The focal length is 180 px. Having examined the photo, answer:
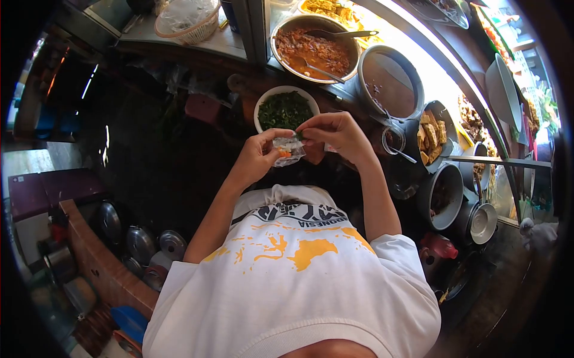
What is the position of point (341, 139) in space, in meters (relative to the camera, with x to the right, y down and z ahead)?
(0.089, -0.055, 0.280)

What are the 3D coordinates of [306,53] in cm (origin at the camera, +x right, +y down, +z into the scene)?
(5.6, -33.1, 42.0)

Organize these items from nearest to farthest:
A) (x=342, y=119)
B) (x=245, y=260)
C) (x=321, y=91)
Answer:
(x=245, y=260) → (x=342, y=119) → (x=321, y=91)

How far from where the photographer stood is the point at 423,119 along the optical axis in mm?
441

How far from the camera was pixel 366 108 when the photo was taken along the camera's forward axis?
1.549 ft

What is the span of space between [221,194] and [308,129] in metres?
0.183

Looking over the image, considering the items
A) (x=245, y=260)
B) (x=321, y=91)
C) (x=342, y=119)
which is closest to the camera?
(x=245, y=260)

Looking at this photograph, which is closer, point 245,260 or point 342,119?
point 245,260

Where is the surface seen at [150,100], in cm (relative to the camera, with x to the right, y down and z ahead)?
(-120.1, -65.9, 121.7)

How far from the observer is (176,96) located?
45.71 inches

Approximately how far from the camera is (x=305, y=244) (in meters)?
0.228

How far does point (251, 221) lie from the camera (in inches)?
10.72

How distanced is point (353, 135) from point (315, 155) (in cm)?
21.6

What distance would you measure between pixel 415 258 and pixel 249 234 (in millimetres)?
302

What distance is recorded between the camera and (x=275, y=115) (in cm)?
42.4

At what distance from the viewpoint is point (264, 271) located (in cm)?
18.0

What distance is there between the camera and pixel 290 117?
1.451 ft

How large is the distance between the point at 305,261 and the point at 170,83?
115.6 cm

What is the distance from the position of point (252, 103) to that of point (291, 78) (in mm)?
143

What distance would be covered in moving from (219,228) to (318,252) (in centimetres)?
17.2

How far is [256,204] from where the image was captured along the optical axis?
411mm

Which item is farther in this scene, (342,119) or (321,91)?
(321,91)
